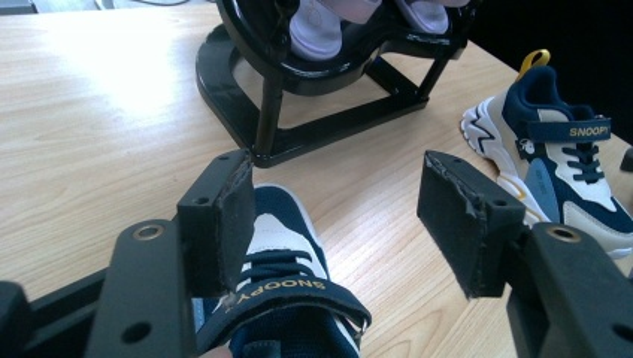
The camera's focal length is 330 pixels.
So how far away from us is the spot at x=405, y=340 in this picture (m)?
0.232m
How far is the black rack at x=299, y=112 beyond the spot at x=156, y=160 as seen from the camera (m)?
0.087m
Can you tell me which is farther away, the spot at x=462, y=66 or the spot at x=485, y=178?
the spot at x=462, y=66
